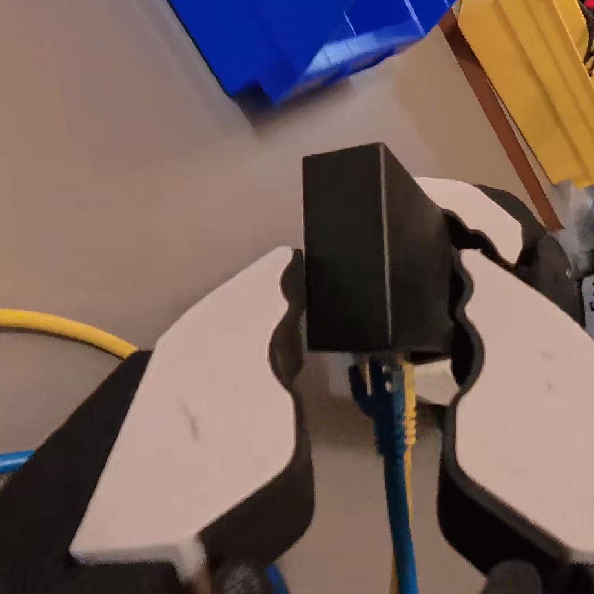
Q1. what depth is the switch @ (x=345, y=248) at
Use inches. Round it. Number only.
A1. 5

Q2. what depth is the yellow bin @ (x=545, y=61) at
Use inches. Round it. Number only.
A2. 22

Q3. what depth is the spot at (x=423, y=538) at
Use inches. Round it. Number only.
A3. 12

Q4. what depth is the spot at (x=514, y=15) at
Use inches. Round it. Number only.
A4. 21

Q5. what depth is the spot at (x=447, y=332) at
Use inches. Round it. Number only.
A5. 6

